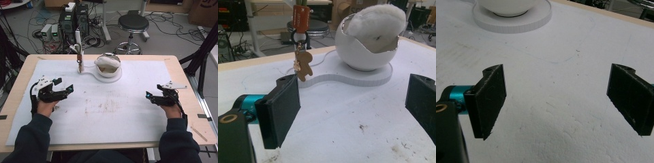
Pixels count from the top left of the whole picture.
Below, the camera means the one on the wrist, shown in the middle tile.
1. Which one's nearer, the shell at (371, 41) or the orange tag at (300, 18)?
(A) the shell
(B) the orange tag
B
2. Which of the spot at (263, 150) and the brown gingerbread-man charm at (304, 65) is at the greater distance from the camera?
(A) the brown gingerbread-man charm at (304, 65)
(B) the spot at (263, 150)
A
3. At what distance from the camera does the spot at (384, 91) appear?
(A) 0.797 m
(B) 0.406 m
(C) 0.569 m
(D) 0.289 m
D
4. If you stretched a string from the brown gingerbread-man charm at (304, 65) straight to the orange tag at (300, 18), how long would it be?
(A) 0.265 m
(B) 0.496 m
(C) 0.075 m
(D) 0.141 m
C
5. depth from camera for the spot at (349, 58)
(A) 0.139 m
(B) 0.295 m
B
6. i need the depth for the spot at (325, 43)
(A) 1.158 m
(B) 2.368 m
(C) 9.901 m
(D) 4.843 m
B
